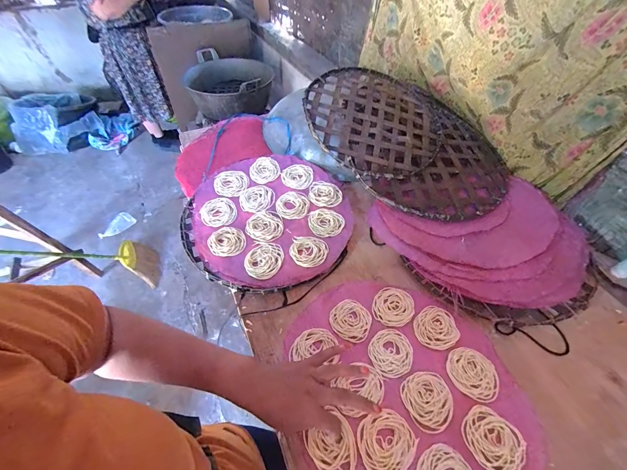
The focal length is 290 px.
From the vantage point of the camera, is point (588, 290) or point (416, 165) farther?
point (416, 165)

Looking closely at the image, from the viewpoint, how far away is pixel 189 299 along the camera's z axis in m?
1.58

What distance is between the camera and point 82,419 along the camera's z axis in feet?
0.70

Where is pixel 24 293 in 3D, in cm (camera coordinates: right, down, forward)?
(-25.1, 5.1, 24.9)

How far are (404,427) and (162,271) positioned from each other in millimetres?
1653

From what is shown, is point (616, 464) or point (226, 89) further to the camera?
point (226, 89)

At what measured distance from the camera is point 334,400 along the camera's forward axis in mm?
362

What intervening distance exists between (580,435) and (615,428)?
2.16 inches

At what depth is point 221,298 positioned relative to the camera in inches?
60.81

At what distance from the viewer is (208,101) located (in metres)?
1.58

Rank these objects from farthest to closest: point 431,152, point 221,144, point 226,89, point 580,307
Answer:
point 226,89 → point 221,144 → point 431,152 → point 580,307

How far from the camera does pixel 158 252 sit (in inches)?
72.75

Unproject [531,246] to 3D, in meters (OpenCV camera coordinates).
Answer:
(0.435, 0.022, 0.573)

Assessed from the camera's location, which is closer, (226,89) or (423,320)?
(423,320)

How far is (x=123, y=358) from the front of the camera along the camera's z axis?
353 mm

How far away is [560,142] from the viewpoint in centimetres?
63.6

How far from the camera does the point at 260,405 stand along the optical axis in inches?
14.26

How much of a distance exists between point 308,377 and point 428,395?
0.19m

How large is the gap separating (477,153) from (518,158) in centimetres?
9.1

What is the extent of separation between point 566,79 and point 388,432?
0.72m

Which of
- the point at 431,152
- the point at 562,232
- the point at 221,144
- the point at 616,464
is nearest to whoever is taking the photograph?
the point at 616,464

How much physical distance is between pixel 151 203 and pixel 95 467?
2.28 m

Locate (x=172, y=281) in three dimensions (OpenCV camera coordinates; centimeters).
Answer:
(-83.1, 27.4, 169.1)
